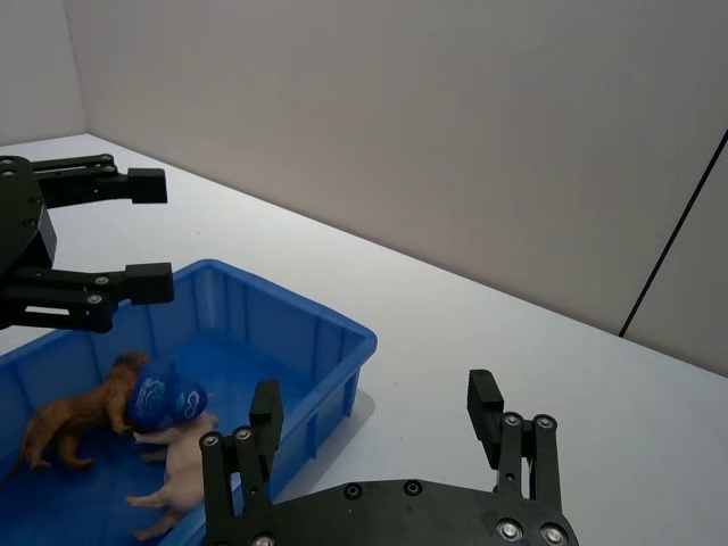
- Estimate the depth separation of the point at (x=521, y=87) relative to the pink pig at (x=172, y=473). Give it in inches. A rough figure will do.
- 8 in
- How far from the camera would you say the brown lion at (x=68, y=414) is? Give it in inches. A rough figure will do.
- 11 in
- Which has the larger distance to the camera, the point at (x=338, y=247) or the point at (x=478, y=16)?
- the point at (x=338, y=247)
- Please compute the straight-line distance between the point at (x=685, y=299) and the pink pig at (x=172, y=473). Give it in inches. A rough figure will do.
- 19 in
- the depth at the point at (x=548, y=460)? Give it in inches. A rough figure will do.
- 6 in
